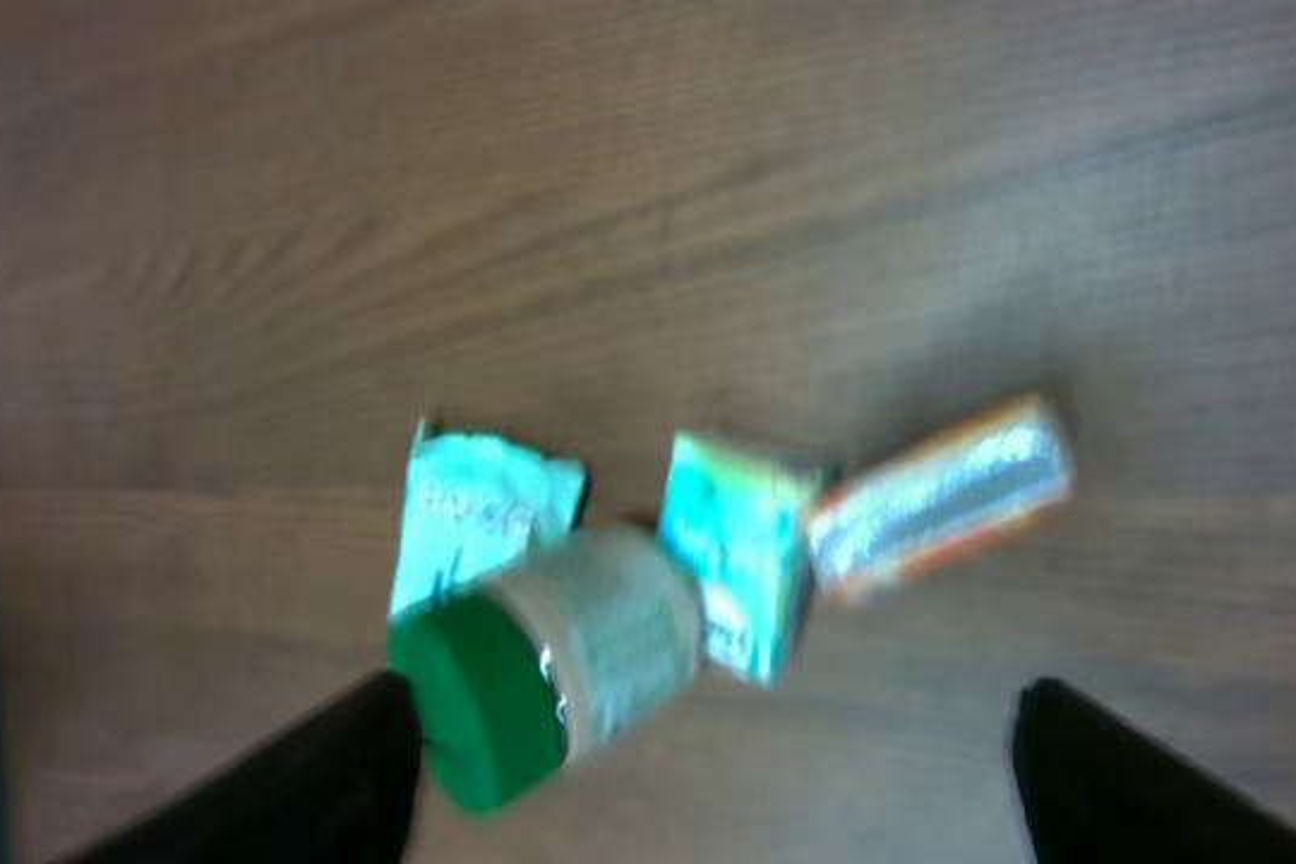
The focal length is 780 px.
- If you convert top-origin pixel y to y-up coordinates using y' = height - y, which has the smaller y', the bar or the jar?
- the jar
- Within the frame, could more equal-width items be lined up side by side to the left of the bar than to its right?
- yes
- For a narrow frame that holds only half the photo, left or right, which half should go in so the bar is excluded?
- left
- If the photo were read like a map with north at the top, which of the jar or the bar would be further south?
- the jar
